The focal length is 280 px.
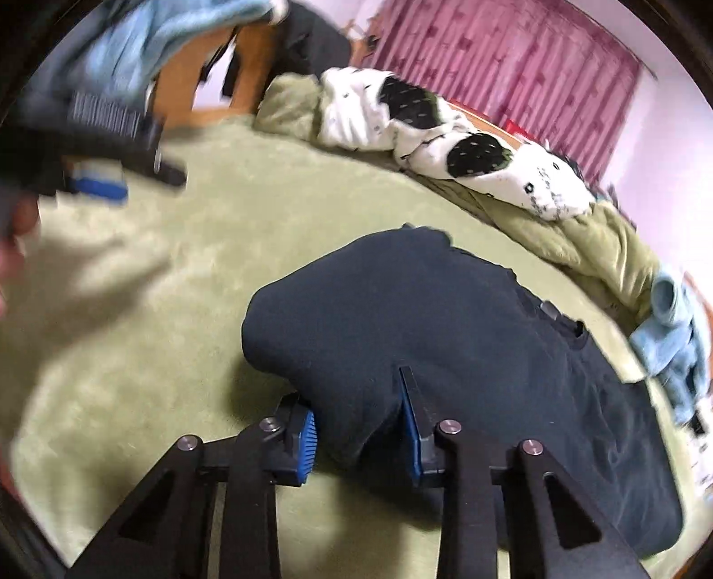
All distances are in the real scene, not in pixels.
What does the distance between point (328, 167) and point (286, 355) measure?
0.470 m

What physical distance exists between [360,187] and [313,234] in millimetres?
209

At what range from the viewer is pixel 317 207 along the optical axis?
338mm

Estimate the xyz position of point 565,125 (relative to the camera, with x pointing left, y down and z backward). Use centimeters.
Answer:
(-177.0, -144.4, -155.0)

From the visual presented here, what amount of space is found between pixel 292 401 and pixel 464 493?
0.223ft

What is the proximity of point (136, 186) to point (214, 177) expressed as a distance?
4.49 inches

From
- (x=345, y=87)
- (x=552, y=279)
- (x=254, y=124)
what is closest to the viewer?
(x=552, y=279)

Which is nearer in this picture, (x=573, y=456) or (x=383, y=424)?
(x=383, y=424)

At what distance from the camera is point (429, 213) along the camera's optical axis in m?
0.482

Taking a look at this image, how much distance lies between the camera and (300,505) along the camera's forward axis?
9.7 cm

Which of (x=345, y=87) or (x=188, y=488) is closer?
(x=188, y=488)

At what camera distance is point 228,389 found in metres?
0.131

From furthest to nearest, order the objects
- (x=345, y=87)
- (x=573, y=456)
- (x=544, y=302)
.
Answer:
(x=345, y=87), (x=544, y=302), (x=573, y=456)

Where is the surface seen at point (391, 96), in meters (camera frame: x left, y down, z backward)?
(-0.076, -0.437, -0.515)

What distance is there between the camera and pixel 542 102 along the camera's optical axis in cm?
152.2

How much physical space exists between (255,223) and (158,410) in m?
0.205

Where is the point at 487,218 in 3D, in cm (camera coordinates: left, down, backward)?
(-31.3, -17.3, -60.0)

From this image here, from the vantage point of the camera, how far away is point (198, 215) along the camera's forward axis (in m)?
0.247

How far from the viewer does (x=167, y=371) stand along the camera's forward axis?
0.402 ft

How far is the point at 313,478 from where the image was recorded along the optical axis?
0.110 metres

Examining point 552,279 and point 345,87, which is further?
point 345,87

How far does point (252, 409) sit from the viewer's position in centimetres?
12.8

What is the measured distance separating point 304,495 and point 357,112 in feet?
2.220
